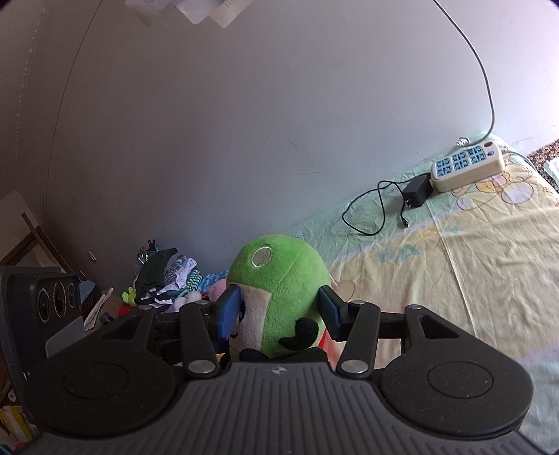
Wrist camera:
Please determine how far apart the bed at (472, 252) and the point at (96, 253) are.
Around 79.4 in.
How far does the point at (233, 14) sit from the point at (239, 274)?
Around 20.8 in.
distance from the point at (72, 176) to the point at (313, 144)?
Around 55.1 in.
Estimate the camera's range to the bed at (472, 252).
Around 12.1 in.
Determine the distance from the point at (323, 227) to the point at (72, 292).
Around 25.1 in.
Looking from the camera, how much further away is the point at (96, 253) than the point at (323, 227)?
Around 32.2 in.
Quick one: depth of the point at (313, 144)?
Around 27.2 in.
